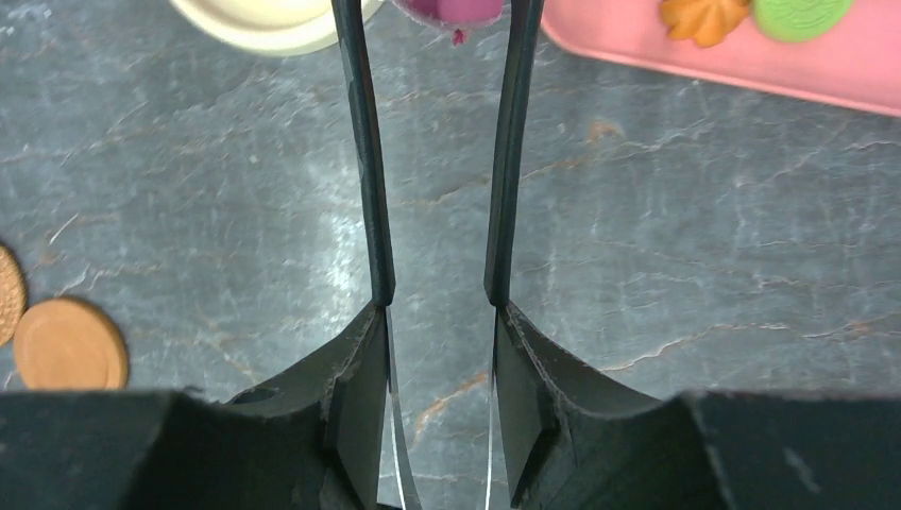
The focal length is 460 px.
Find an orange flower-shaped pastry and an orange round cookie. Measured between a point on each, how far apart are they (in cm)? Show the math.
Orange flower-shaped pastry: pixel (699, 20), depth ≈ 23.0 cm
Orange round cookie: pixel (70, 355), depth ≈ 33.1 cm
Gap in the image plane ≈ 44.4 cm
Depth gap = 33.1 - 23.0 = 10.1 cm
Total distance = √(gap in the image plane² + depth gap²) = √(44.4² + 10.1²) = 45.5 cm
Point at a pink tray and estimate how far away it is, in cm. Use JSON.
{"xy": [839, 69], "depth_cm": 23.1}
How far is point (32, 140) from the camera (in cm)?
31.2
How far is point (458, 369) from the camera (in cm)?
29.3
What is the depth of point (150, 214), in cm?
30.8
